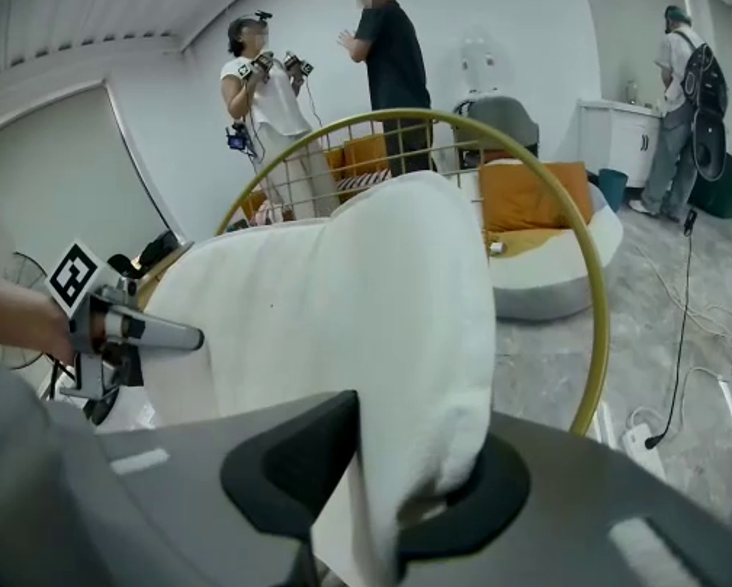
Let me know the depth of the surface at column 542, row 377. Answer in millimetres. 585
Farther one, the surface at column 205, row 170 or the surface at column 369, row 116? surface at column 205, row 170
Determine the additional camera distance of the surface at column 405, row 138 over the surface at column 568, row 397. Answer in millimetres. 438
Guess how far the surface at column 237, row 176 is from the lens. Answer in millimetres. 2446
